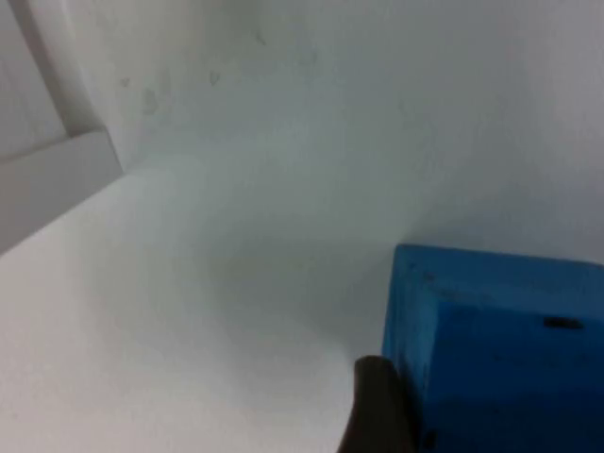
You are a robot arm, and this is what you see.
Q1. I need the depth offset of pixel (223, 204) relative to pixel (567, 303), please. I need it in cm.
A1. 4.6 centimeters

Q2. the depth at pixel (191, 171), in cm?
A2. 14.3 centimeters

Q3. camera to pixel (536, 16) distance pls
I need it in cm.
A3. 13.3 centimeters

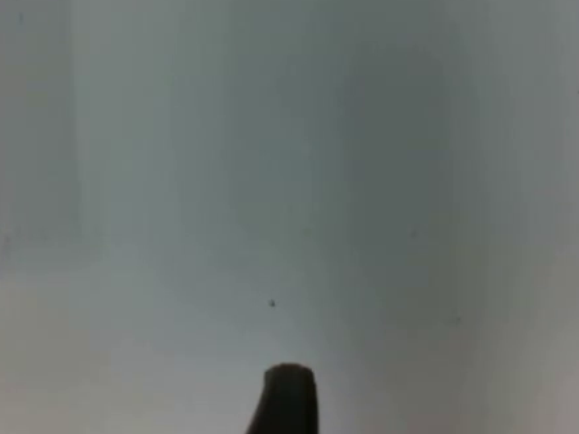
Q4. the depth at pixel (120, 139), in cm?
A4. 33.6 centimeters

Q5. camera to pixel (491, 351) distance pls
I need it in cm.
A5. 32.3 centimeters

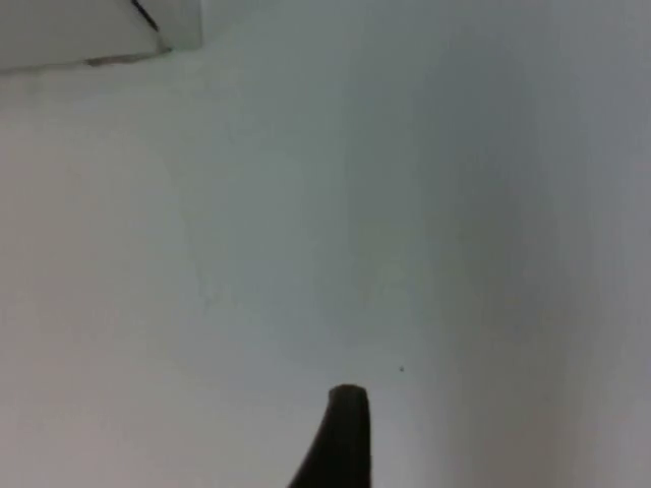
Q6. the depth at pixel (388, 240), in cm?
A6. 34.3 centimeters

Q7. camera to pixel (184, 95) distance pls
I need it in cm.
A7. 37.1 centimeters

